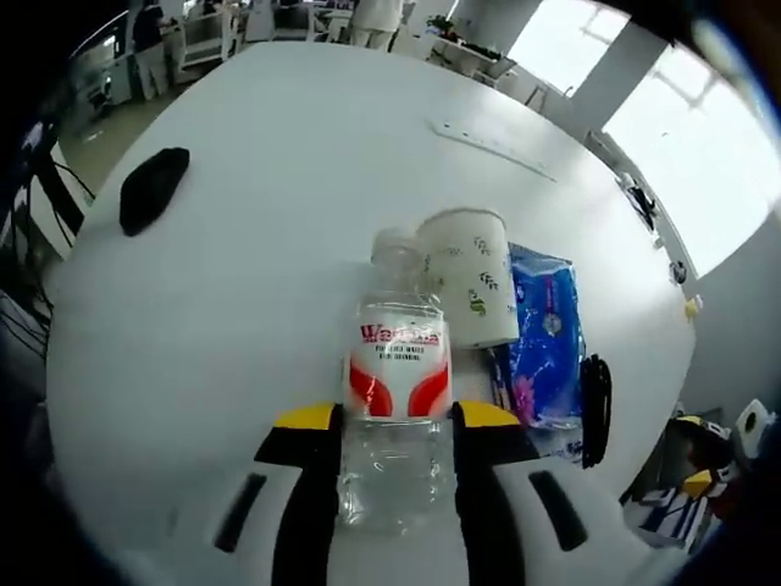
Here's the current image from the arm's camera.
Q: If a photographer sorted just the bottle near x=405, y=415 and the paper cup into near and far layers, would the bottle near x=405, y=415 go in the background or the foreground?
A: the foreground
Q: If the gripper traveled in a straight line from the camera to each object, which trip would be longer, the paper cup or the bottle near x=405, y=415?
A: the paper cup
